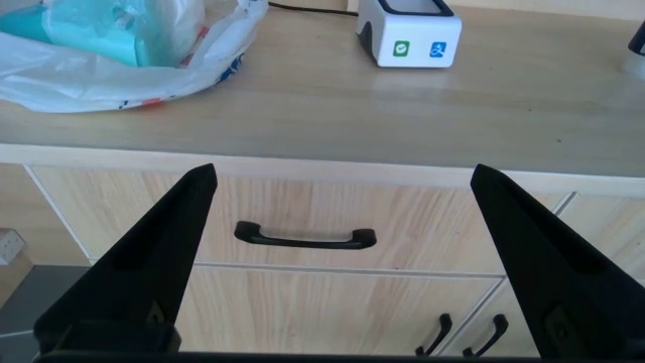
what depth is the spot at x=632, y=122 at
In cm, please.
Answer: 32.4
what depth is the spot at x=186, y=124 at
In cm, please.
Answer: 27.8
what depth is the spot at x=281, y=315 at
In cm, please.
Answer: 42.1
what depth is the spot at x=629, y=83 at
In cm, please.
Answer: 39.0
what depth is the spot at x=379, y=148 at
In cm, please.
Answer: 27.0
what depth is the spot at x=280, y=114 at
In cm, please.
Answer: 29.7
